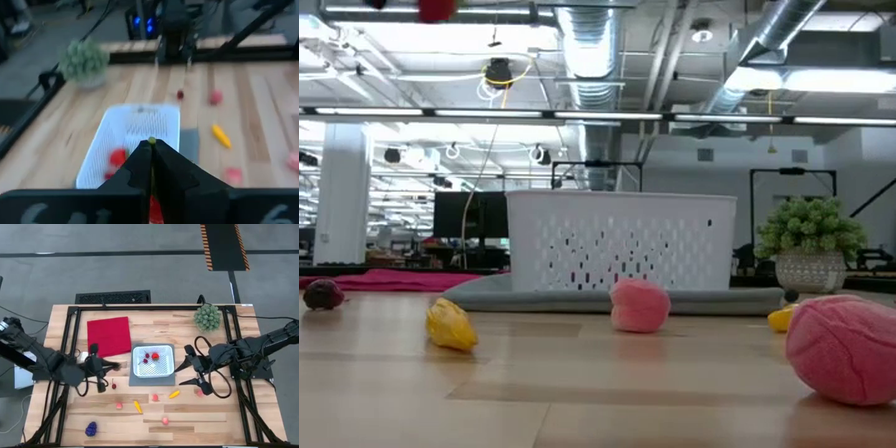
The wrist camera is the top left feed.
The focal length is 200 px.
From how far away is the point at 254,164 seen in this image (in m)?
0.386

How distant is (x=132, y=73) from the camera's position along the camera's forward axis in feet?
2.225

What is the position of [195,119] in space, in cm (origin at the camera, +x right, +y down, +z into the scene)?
(10.8, 1.9, 48.7)

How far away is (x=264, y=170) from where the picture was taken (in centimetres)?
37.5

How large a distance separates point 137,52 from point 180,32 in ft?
0.635

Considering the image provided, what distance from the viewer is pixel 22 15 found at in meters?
4.462

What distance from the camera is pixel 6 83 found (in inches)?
102.55

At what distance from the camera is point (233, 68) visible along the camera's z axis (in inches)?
24.73

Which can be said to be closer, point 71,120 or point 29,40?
point 71,120

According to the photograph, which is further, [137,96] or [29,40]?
[29,40]

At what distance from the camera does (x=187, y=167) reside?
7.3 cm

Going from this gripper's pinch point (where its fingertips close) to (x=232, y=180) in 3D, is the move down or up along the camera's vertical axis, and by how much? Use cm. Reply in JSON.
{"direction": "down", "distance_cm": 9.5}

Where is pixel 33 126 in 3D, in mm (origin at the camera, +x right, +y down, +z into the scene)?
(-324, 41, 534)

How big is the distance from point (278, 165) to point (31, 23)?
17.045 ft

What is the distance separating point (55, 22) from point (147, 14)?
11.043ft

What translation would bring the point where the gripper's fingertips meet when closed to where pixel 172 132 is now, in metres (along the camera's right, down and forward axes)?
(0.046, 0.022, 0.318)

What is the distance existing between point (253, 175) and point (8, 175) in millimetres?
501

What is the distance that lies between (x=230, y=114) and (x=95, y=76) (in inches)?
14.89

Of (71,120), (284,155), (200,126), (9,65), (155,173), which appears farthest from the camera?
(9,65)

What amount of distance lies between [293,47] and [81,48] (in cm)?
61.1

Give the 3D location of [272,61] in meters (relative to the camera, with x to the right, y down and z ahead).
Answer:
(0.364, -0.151, 0.632)

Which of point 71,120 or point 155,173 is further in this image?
point 71,120

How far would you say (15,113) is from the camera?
2.048 meters

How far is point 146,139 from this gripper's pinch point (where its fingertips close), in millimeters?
347

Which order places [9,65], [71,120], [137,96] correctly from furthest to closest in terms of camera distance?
[9,65] → [137,96] → [71,120]

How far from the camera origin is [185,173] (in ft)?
0.226

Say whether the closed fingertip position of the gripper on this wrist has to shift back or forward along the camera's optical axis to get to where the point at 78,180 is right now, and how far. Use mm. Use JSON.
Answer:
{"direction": "forward", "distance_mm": 185}
